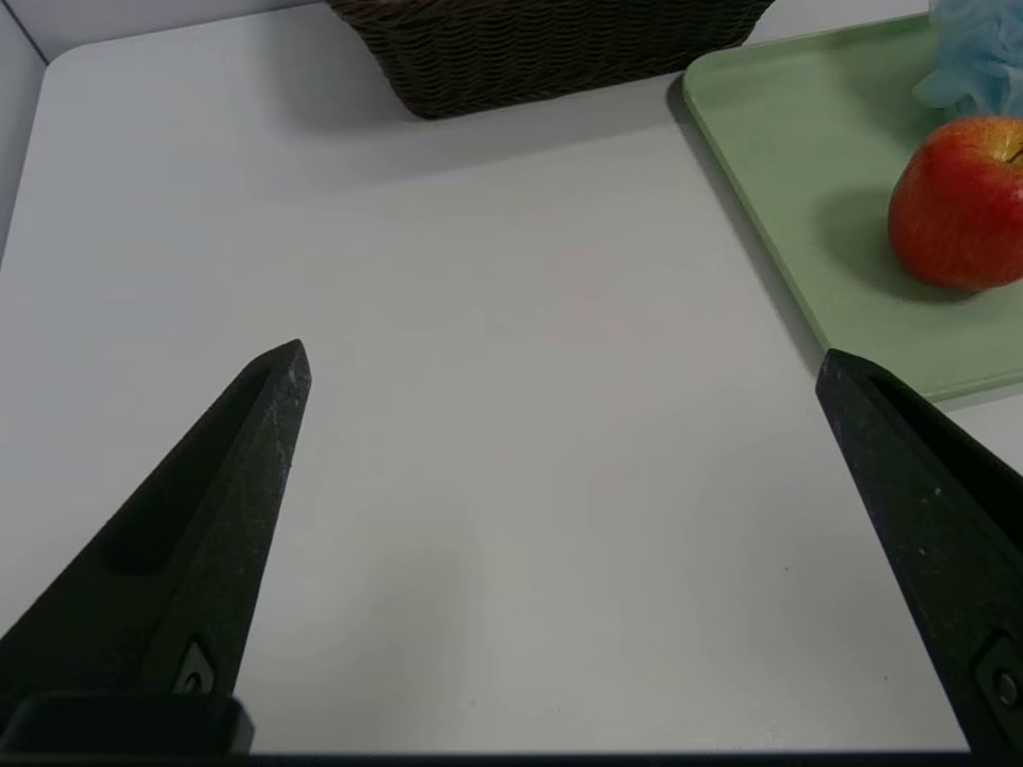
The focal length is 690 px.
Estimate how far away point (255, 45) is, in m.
0.501
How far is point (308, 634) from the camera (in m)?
0.283
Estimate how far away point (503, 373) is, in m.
0.344
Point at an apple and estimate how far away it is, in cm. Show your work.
Pixel: (994, 190)
Endpoints: (970, 290), (1011, 117)
Size in pixels = √((1011 - 970)² + (290 - 117)²) = 178 px
Physical size ≈ 8.1 cm
Depth = focal length · physical size / size in pixels = 690 · 8.1 / 178 = 31.4 cm
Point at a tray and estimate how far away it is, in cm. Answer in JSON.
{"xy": [814, 124], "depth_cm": 42.0}
